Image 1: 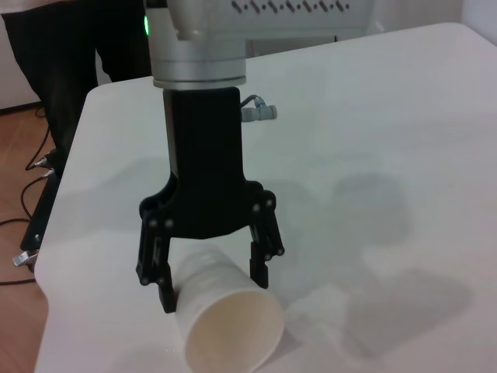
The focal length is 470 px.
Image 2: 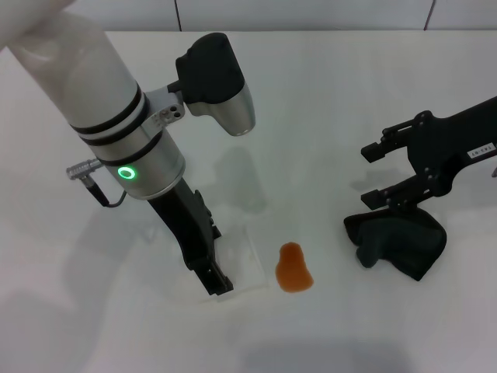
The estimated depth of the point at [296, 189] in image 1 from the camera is 49.8 cm.
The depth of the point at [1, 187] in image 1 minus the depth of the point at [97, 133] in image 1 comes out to 141.1 cm.
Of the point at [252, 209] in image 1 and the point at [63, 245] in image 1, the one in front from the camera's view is the point at [252, 209] in image 1.
